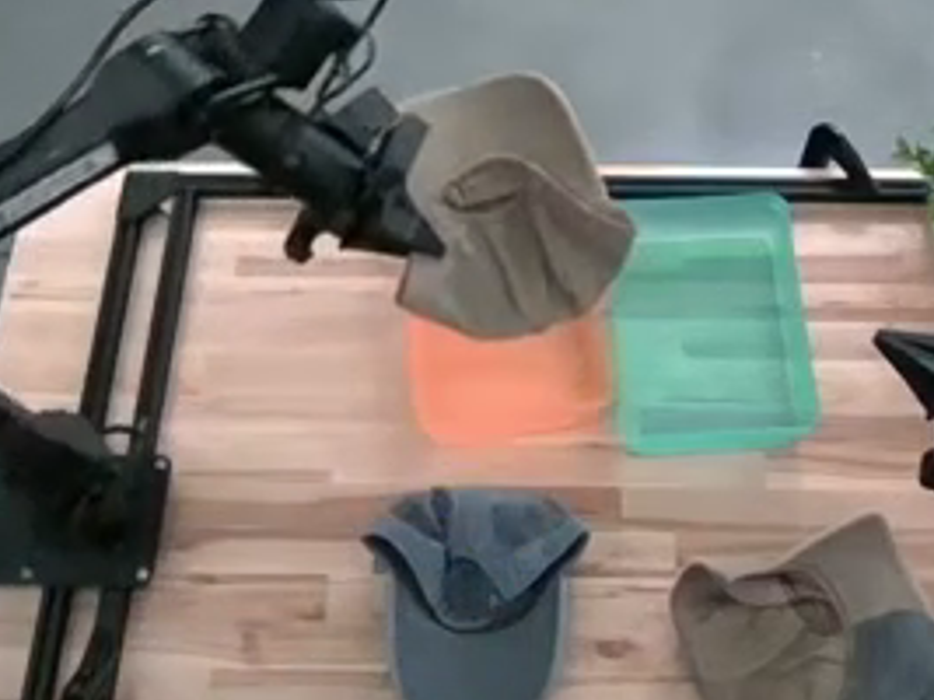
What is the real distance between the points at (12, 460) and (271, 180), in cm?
29.5
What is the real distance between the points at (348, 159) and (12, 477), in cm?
42.5
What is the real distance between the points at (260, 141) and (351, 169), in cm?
6.8
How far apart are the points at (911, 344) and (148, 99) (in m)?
0.60
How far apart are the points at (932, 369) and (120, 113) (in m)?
0.62
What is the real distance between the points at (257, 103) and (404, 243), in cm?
15.7
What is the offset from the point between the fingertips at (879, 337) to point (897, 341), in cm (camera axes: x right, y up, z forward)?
1.1, -0.3, -1.0
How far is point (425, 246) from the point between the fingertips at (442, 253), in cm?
2.2
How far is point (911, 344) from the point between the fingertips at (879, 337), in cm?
2.5
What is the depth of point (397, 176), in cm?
77.3
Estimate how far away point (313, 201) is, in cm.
82.9
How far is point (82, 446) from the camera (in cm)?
90.5
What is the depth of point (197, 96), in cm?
72.4
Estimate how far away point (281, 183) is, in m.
0.82
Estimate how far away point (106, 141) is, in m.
0.71
